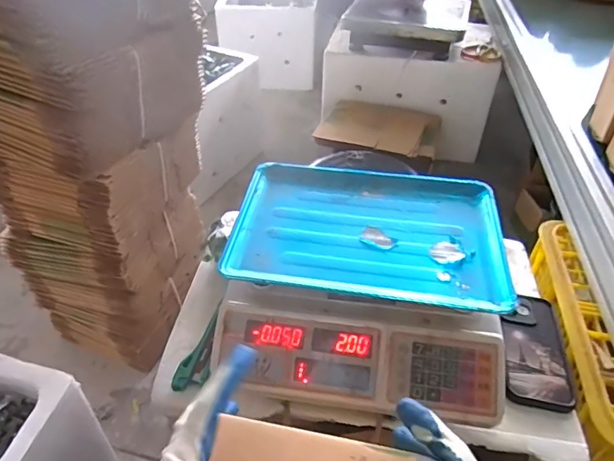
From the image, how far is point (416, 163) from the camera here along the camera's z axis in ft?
4.174

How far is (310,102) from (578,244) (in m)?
0.971

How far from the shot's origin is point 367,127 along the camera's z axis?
129.6cm

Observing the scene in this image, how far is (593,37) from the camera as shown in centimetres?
171.3

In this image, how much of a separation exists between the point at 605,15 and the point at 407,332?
1.662m

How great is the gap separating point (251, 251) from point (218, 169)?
0.828m

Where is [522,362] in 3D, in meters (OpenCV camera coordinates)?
(0.263, 0.162, 0.595)

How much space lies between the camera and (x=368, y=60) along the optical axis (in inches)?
54.87

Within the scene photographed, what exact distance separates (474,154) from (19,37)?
1357 mm

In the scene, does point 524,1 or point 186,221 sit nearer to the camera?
point 186,221

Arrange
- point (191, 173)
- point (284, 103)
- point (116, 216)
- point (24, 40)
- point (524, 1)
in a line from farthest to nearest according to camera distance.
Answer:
1. point (524, 1)
2. point (284, 103)
3. point (191, 173)
4. point (116, 216)
5. point (24, 40)

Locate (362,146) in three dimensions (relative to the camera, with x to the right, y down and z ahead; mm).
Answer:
(146, -222, 1270)

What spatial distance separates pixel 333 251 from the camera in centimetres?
60.9

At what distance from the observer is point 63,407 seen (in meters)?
0.552

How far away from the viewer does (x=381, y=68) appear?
139.2 centimetres

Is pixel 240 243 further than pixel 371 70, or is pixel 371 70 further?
pixel 371 70

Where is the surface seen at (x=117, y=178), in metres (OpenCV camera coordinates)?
(-0.263, -0.072, 0.651)

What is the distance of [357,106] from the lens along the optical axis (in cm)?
137.9

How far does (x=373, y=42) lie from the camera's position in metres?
1.424

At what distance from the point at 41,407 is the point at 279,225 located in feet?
1.174

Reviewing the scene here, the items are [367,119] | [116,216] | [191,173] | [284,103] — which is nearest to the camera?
[116,216]

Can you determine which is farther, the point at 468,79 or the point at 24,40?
the point at 468,79

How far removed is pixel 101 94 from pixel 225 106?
0.753m
